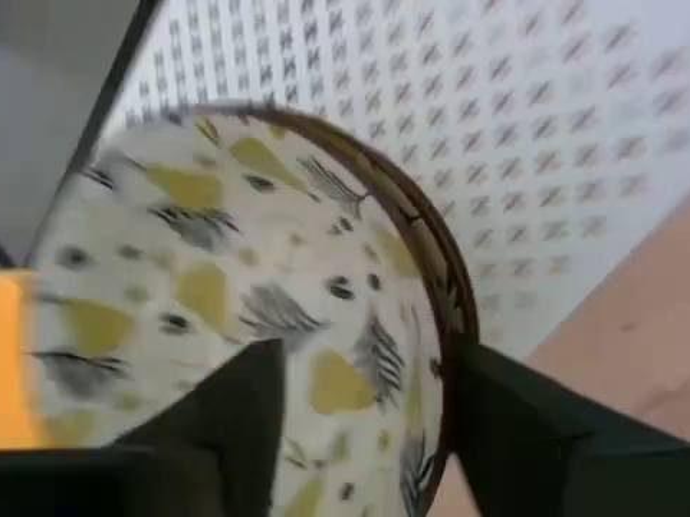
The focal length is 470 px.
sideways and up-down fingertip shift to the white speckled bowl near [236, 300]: 31 mm to the left, then 2 mm up
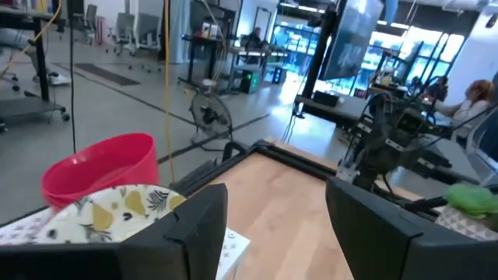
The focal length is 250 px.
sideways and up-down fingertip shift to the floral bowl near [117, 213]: 132 mm to the left, then 83 mm down
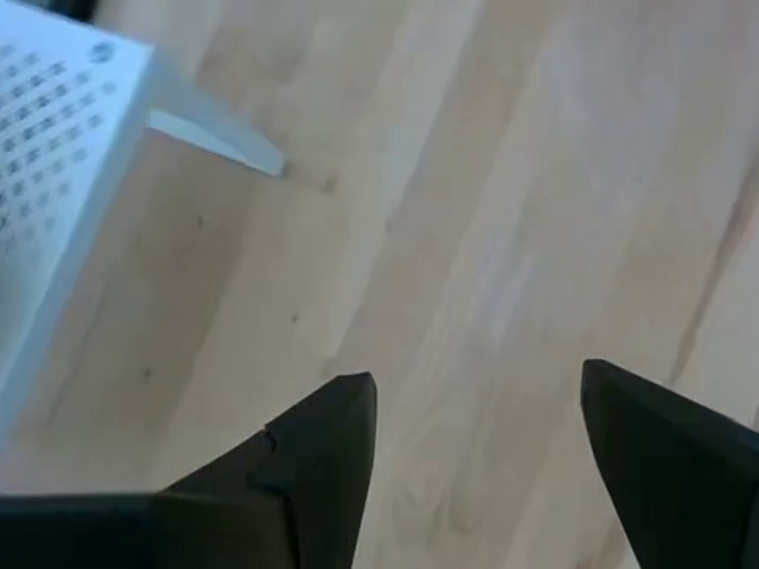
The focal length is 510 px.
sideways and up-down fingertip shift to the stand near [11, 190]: 199 mm to the left, then 20 mm up
